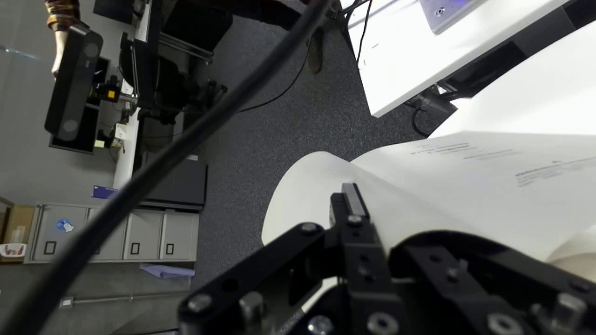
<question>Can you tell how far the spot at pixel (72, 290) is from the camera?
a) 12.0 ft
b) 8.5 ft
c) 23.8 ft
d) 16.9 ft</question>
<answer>b</answer>
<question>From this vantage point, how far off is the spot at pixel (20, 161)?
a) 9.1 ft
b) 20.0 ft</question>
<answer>a</answer>
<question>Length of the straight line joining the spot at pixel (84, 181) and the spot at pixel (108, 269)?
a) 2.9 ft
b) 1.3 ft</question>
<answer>a</answer>
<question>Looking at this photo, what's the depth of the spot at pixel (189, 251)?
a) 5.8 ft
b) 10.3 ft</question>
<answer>b</answer>
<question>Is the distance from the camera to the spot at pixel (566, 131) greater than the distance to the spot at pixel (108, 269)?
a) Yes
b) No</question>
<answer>b</answer>
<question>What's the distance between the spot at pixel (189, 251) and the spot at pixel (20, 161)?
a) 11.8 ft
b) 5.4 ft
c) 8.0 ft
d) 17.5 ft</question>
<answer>b</answer>
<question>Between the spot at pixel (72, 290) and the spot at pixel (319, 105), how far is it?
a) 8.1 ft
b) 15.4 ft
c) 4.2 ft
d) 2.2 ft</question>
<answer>a</answer>
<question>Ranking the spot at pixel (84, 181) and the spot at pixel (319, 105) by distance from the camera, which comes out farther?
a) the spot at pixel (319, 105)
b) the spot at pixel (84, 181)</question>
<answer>b</answer>
